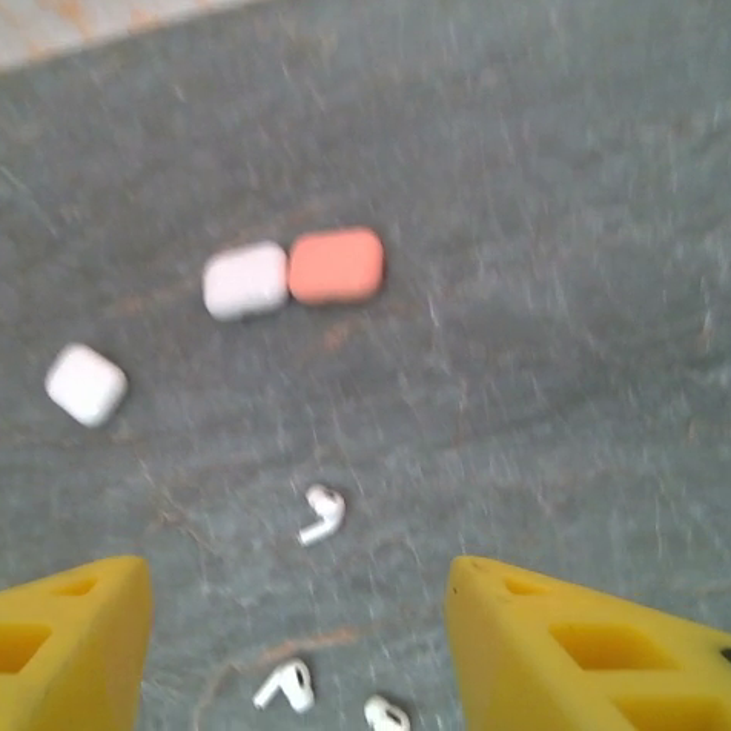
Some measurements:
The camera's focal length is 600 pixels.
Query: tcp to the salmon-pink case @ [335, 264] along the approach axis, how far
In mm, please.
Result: Approx. 287 millimeters.
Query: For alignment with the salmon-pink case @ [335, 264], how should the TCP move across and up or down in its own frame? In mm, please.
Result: 23 millimeters to the right; 38 millimeters down.
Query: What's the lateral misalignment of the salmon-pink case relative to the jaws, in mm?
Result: 23 millimeters to the right.
